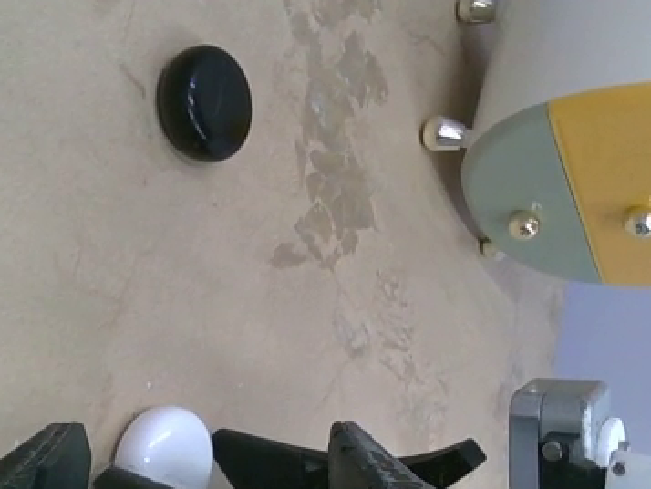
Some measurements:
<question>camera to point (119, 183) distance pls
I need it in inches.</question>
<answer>Approx. 11.1 in</answer>
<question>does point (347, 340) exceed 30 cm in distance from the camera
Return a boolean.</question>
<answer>True</answer>
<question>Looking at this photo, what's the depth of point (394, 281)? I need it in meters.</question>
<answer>Approx. 0.498 m</answer>
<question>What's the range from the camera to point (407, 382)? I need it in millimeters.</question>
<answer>Approx. 516 mm</answer>
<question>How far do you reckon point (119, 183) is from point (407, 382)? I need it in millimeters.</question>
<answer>Approx. 300 mm</answer>
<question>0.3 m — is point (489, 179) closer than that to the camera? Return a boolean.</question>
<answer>False</answer>
